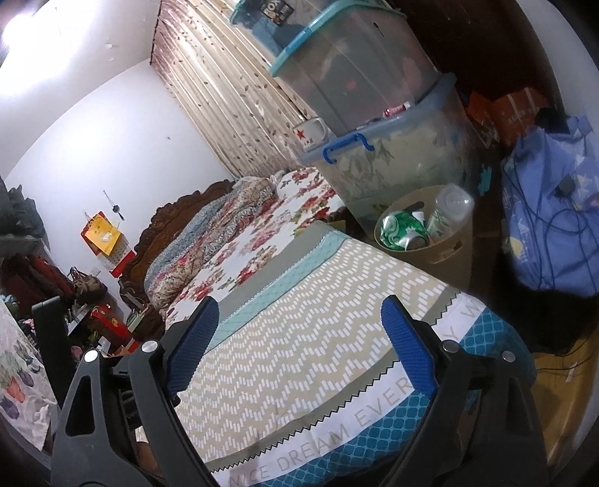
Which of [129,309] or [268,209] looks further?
[129,309]

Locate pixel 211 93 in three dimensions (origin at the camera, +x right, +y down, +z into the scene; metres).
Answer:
(-0.826, -1.381, 1.719)

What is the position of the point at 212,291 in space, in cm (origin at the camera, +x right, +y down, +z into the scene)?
(-40.8, 23.4, 101.2)

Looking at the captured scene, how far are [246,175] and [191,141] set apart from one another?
2.782ft

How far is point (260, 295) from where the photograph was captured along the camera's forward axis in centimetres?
54.5

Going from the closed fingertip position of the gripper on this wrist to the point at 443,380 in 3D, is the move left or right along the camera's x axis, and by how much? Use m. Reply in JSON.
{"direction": "right", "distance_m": 0.045}

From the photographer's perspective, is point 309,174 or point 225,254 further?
point 309,174

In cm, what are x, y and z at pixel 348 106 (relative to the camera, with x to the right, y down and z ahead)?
(13.2, -36.6, 53.9)

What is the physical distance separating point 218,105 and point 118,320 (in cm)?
232.5

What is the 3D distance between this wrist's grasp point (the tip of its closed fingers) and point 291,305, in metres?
0.31

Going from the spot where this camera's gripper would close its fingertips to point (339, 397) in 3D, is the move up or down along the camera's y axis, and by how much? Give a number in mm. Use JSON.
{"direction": "down", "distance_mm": 142}

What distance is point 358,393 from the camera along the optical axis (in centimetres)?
20.8

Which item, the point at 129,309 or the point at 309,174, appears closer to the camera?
the point at 309,174

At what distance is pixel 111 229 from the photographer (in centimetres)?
184.3

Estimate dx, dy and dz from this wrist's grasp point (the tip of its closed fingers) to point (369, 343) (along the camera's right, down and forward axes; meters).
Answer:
(0.086, 0.092, 0.131)

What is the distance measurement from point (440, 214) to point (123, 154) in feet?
9.42

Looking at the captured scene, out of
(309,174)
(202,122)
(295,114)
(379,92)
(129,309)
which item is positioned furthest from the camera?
(202,122)

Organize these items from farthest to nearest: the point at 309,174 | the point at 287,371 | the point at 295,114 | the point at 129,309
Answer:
the point at 129,309, the point at 309,174, the point at 295,114, the point at 287,371

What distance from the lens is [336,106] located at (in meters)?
0.56

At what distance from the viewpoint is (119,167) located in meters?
1.89

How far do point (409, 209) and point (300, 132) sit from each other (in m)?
0.39

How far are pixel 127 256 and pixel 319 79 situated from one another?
2.47 m

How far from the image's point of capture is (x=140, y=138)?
1996mm

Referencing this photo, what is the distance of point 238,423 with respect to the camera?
0.807ft

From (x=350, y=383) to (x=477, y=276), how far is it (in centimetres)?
42.3

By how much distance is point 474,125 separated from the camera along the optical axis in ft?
2.39

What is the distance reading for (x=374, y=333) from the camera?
26.8 cm
